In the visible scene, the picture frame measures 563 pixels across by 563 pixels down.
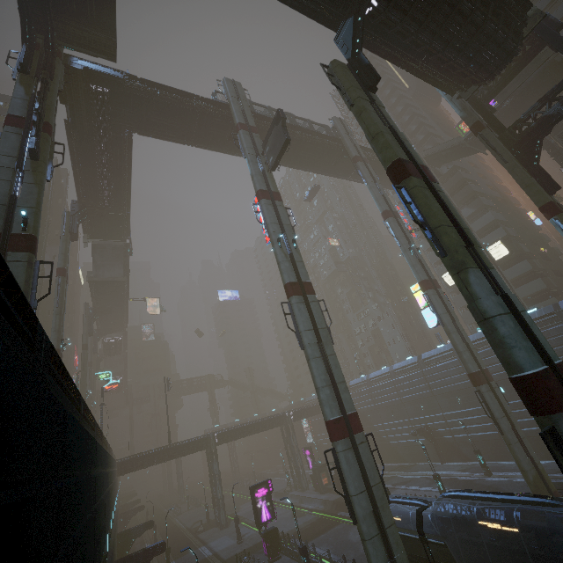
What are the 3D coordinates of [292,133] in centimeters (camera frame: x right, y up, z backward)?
(137, 1843, -3500)

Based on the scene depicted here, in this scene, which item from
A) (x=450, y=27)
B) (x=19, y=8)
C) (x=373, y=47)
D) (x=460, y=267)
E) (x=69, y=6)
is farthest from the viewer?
(x=69, y=6)

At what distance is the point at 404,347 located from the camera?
60500 mm

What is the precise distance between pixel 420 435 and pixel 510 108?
45.3m

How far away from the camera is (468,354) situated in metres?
24.5

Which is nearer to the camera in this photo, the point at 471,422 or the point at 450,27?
the point at 450,27

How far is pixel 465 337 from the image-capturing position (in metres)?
25.7

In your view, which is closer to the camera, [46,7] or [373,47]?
[373,47]

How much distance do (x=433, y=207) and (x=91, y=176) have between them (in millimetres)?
36611

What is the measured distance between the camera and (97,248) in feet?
141

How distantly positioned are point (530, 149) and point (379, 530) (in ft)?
89.2

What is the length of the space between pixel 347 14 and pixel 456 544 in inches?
1149

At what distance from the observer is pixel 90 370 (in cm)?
5578

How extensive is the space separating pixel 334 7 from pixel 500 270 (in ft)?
116

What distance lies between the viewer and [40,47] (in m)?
21.0

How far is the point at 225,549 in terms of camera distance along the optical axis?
31.7 m

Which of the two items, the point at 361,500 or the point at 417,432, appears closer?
the point at 361,500

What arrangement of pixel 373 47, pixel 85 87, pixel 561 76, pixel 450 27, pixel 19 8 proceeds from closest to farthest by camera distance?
pixel 450 27
pixel 373 47
pixel 19 8
pixel 85 87
pixel 561 76

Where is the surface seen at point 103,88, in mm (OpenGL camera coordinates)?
(-16028, 17374, -25328)

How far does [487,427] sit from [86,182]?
56315 millimetres

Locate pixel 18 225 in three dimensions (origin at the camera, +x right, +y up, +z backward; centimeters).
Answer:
(-1314, 279, -1404)

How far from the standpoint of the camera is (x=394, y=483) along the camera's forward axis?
120ft

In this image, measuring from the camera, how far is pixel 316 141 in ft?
120
